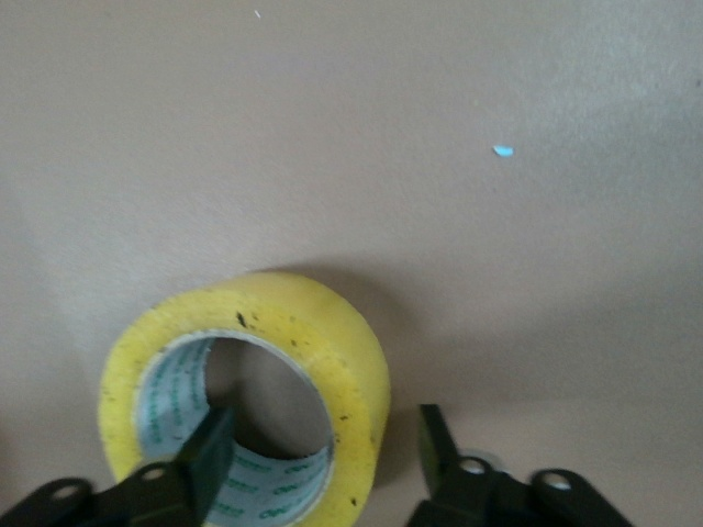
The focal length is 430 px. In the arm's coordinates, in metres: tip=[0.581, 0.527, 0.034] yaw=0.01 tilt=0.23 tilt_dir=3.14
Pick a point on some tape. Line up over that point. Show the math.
Tape: pixel (287, 313)
Going straight down, the gripper lands at: (345, 386)
Gap right in the picture ≈ -0.006 m
Gap up in the picture ≈ 0.047 m
Picture right, in the arm's axes = (cos(yaw), sin(yaw)) = (cos(0.01), sin(0.01)) = (1.000, 0.010)
Picture up, in the arm's axes = (-sin(yaw), cos(yaw)) = (-0.010, 1.000)
Move = gap right × picture right + gap up × picture up = -0.006 × (1.000, 0.010) + 0.047 × (-0.010, 1.000) = (-0.006, 0.047) m
New position = tip + move = (0.581, 0.527) + (-0.006, 0.047) = (0.575, 0.574) m
Length of the move = √((-0.006)² + 0.047²) = 0.047 m
Lined up already (within 0.02 m)? 0.047 ≥ 0.02, so no
